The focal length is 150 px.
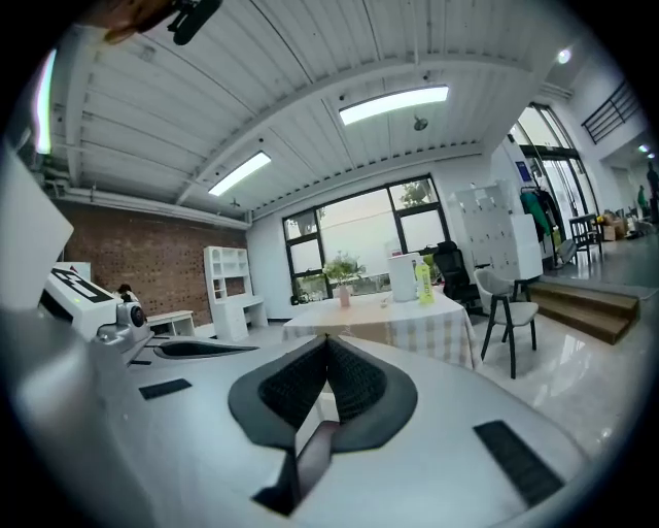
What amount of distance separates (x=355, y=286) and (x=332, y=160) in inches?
96.55

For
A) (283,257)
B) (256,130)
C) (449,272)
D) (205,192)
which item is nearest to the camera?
(256,130)

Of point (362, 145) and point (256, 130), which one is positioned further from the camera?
point (362, 145)

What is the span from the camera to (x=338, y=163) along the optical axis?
2549mm

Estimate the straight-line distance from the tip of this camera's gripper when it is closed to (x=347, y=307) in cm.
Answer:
80.3

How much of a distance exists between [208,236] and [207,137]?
7.327ft

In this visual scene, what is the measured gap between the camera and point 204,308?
2.57 metres

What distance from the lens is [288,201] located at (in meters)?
3.37

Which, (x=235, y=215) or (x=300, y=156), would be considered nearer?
(x=300, y=156)

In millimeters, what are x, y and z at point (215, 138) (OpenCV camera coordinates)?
(-1451, -1555, 1397)

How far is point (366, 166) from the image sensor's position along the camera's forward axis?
2.72 metres

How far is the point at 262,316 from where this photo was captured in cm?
335.5

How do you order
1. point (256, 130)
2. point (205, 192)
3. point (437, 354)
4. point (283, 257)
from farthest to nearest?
point (283, 257)
point (205, 192)
point (256, 130)
point (437, 354)

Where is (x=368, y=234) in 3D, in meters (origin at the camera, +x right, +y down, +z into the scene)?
(0.785, -0.549, 3.131)

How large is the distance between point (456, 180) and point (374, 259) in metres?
2.22

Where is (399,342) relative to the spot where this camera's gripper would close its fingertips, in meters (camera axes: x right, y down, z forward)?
(0.274, 0.263, 0.427)

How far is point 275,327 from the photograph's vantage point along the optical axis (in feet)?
10.33

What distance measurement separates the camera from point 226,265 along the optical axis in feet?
9.95

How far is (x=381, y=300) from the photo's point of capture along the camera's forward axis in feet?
2.88

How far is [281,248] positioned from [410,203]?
118.29 inches

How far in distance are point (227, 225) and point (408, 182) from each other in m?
4.14

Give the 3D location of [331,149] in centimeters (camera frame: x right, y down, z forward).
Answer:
(1.5, -177.6, 215.4)

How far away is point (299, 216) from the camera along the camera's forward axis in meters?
3.73

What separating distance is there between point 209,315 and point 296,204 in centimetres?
310.2

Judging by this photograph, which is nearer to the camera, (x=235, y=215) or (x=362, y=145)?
(x=362, y=145)

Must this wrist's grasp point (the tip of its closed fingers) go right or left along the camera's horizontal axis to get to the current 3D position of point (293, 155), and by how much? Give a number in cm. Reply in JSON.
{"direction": "left", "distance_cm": 56.2}

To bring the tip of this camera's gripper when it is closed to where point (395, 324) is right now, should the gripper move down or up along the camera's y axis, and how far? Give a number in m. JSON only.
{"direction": "down", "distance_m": 0.187}
